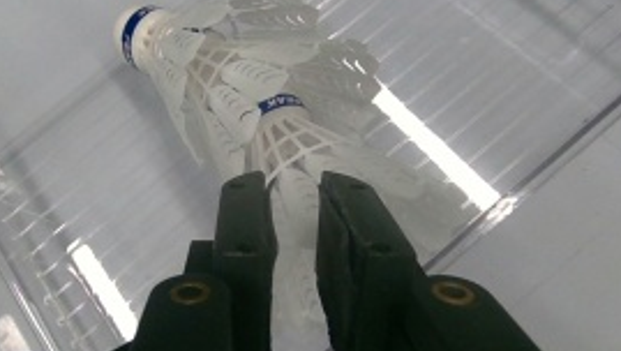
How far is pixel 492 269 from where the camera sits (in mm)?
173

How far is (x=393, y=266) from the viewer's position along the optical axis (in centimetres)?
7.7

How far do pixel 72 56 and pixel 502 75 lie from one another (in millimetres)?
182

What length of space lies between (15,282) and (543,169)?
0.203m

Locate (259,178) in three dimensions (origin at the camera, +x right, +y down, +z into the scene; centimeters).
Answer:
(-1.1, 0.1, 10.8)

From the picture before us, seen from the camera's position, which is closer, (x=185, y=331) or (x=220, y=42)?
(x=185, y=331)

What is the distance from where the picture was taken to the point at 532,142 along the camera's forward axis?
18.6cm

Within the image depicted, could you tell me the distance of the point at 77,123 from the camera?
0.686 feet

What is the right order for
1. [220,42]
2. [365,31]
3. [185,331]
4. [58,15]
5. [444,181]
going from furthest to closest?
[58,15], [365,31], [444,181], [220,42], [185,331]

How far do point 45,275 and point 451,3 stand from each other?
0.194 meters

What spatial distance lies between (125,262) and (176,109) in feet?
0.213

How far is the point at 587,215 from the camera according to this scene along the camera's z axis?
0.578 ft

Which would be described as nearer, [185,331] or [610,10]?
[185,331]

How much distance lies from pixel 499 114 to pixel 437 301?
0.443ft

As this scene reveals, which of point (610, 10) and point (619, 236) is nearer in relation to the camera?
point (619, 236)

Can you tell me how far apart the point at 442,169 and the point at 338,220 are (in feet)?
0.343

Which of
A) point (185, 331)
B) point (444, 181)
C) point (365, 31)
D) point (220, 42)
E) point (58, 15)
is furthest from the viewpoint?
point (58, 15)

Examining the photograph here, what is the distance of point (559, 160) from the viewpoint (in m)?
0.183

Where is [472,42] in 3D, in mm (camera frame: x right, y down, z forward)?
(61, -50, 202)

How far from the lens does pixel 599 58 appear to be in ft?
0.639

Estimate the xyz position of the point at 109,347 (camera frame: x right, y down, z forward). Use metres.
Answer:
(-0.074, 0.063, 0.174)

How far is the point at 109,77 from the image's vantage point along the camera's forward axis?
21.6cm

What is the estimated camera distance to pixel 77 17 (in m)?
0.231
